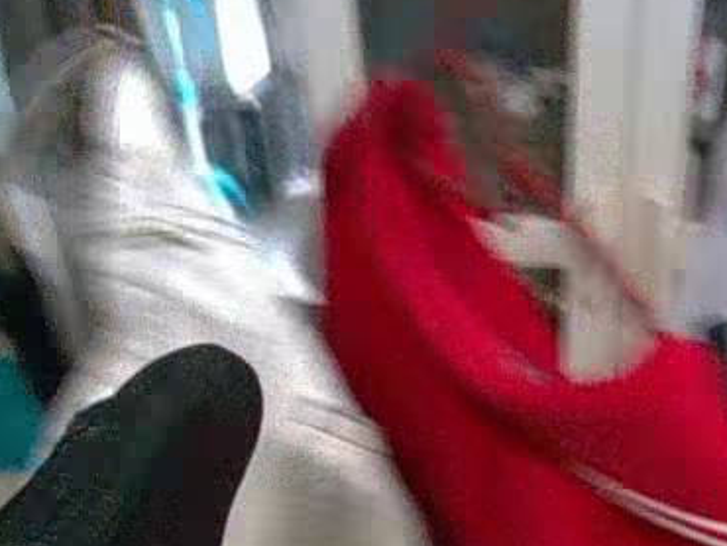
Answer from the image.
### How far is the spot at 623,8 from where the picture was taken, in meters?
0.838

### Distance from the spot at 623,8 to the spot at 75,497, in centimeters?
87.7

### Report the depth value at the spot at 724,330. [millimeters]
448

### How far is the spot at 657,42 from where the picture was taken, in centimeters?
84.6

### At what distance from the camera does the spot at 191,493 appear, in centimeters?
8.1

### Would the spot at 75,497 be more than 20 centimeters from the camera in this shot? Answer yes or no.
no

